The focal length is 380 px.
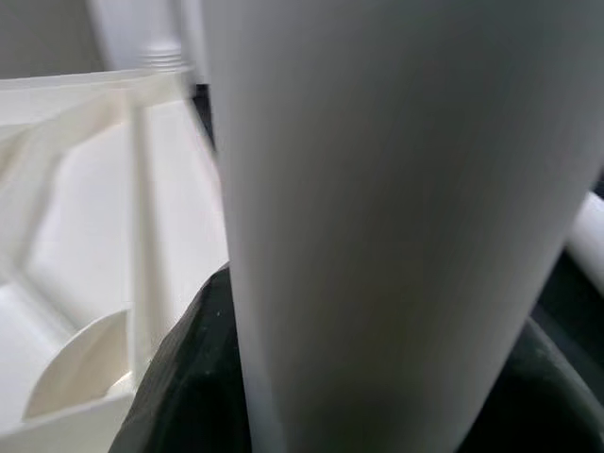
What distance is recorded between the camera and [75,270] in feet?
0.597

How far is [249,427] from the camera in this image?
2.37 inches

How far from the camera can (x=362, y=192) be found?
0.163ft

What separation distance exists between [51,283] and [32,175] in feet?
0.452

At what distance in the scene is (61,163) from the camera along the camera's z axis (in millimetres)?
287

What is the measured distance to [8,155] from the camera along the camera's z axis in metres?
0.293

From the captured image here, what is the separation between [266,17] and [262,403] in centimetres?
5.6

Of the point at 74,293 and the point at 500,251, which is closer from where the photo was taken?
the point at 500,251

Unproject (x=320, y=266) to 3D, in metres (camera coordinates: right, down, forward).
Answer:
(0.003, 0.006, 0.055)

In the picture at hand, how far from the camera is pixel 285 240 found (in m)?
0.055

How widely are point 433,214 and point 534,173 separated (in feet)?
0.044

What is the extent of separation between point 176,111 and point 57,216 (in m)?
0.173

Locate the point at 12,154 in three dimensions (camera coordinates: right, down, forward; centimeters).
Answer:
(-22.5, -5.2, 29.5)

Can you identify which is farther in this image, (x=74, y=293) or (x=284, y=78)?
(x=74, y=293)

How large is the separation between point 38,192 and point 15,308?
0.121m

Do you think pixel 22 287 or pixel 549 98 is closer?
pixel 549 98

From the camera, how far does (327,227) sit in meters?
0.052

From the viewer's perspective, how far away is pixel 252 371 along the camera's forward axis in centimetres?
6.1

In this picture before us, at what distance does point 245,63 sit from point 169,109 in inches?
13.97

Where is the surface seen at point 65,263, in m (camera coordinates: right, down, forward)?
(-0.117, 0.021, 0.187)

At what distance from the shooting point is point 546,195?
0.167 ft
